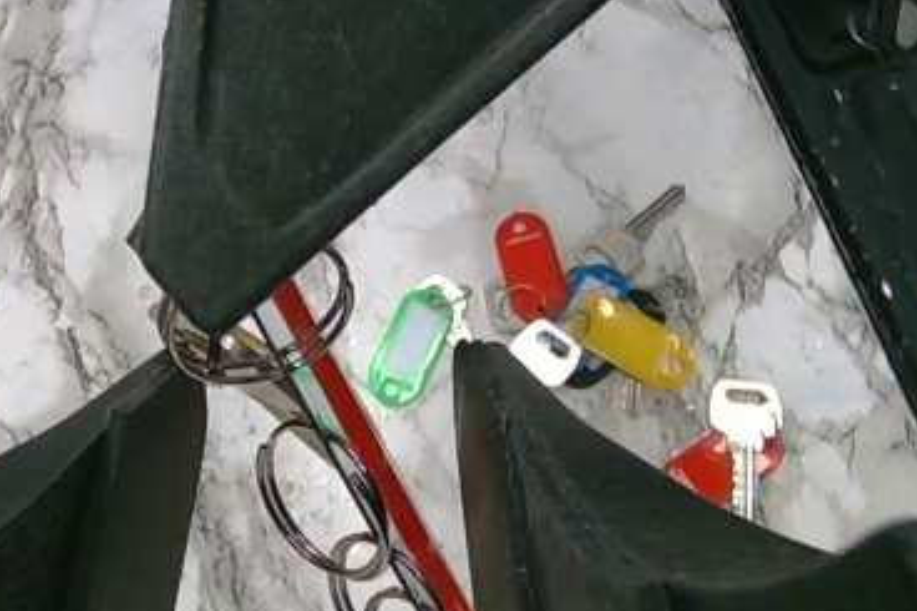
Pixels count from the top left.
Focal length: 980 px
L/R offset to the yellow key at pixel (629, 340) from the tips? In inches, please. Close to 4.0 in to the right.
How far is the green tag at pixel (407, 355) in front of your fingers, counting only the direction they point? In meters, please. 0.129 m along the approach axis.
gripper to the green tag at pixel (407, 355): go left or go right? Right, as far as I can tell.
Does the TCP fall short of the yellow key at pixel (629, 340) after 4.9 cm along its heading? Yes
